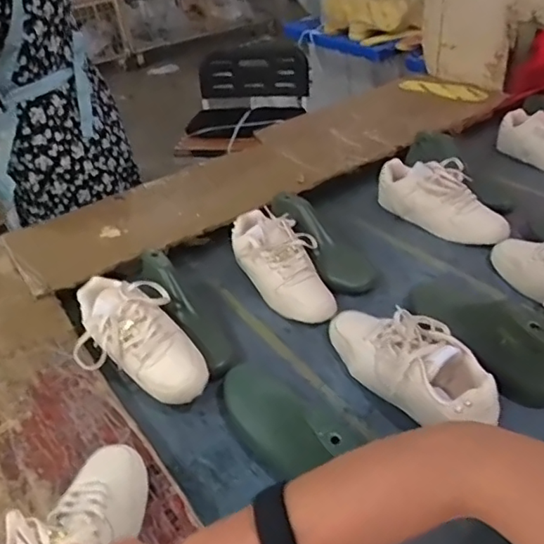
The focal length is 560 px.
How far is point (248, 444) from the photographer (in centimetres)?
71.3

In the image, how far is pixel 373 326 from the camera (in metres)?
0.816

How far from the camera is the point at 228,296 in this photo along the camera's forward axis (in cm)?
100.3

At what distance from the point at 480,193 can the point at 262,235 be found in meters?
0.473

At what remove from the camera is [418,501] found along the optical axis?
0.340m

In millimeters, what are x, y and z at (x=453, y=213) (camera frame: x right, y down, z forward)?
(344, -111, 1057)

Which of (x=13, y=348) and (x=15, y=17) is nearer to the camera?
(x=13, y=348)

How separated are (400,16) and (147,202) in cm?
164.3

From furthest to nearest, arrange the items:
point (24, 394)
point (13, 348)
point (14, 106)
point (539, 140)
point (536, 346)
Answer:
point (539, 140), point (14, 106), point (13, 348), point (24, 394), point (536, 346)

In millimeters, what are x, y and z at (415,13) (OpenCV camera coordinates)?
(598, -1074, 2320)

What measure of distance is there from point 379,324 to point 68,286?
1.759ft

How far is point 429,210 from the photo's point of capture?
110.6 cm

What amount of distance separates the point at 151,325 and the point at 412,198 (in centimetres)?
60.5

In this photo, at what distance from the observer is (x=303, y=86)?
2295mm

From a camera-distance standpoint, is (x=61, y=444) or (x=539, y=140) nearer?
(x=61, y=444)

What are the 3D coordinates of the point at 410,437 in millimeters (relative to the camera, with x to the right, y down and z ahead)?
(92, 109, 369)

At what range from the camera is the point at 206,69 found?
2166 millimetres

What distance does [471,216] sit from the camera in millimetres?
1047

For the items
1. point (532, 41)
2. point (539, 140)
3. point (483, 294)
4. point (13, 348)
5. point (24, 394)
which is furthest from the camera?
point (532, 41)

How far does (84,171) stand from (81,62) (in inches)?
9.76

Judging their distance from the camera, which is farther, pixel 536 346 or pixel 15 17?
pixel 15 17

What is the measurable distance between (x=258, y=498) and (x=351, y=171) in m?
1.040

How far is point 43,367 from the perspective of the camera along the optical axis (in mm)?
828
